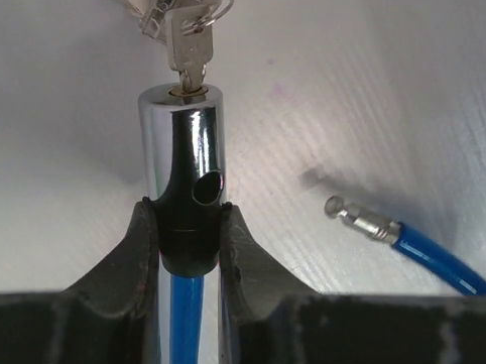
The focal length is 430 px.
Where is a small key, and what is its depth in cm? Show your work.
Pixel: (189, 44)
Edge pixels: (186, 7), (192, 91)
Size in pixels = sqrt((192 - 186)^2 + (91 - 7)^2) = 84 px
True size ≈ 2.3 cm
Distance = focal length * true size / size in pixels = 430 * 2.3 / 84 = 11.8 cm
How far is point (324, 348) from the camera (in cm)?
3.2
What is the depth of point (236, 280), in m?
0.082
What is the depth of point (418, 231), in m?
0.195
